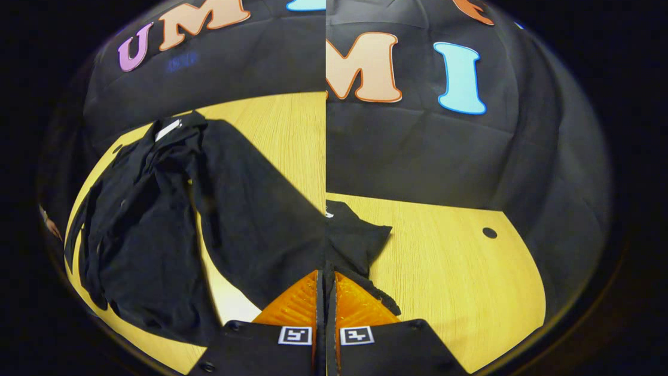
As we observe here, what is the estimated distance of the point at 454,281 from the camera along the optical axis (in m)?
0.313

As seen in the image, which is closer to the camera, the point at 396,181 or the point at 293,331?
the point at 293,331

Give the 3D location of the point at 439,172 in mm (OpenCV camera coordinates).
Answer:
(330, -64, 552)

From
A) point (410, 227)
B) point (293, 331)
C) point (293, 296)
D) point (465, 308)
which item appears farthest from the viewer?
point (410, 227)

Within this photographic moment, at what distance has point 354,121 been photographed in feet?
1.986

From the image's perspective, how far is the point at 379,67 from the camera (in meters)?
0.493

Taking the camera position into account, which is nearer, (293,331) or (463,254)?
(293,331)

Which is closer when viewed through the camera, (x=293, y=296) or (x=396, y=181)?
(x=293, y=296)

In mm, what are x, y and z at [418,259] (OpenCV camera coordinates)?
(189, 170, 376)

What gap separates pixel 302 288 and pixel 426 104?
60.9 centimetres

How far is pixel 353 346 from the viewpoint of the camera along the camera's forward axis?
1.77 inches

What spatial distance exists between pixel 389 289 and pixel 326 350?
31.3 cm

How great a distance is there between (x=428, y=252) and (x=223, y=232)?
0.417 metres

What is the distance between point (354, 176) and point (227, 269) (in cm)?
56.6

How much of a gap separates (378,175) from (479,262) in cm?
43.0

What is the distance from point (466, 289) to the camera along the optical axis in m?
0.286

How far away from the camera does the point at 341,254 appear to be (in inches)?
12.44

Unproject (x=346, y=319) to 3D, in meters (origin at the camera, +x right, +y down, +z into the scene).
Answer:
(0.007, 0.065, 0.069)

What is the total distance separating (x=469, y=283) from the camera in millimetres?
299

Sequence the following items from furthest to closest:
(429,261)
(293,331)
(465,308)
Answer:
(429,261)
(465,308)
(293,331)

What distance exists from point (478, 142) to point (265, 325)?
0.664 metres

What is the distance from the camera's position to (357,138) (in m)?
0.620

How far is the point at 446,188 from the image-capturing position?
0.562 m
